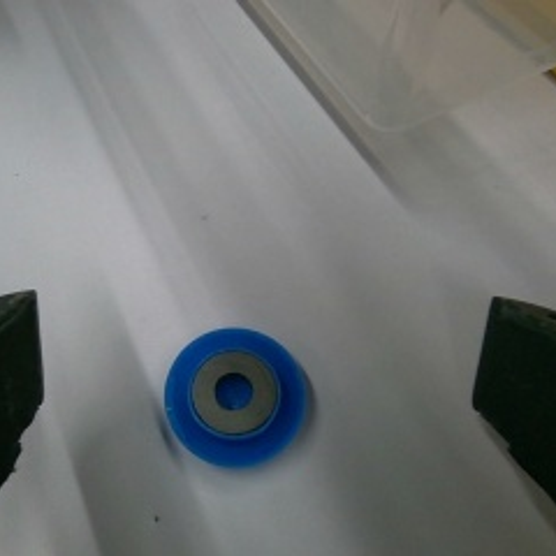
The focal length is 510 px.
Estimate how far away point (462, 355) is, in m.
0.112
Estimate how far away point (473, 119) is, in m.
0.145
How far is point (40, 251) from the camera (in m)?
0.130
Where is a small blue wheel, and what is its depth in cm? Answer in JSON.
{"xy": [237, 385], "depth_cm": 10.5}
